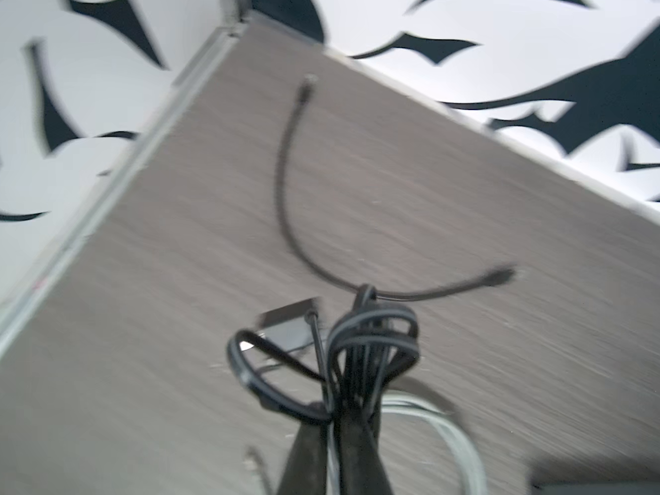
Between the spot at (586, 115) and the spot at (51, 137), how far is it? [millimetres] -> 627 mm
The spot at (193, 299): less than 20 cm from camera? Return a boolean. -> False
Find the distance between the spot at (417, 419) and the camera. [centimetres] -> 35.7 cm
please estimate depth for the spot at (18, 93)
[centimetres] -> 30.6 cm
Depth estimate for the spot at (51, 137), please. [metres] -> 0.353 m
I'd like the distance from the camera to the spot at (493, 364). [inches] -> 14.9 in
